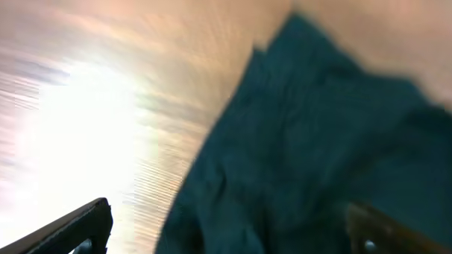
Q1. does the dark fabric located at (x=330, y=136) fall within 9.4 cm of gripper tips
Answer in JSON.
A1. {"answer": false}

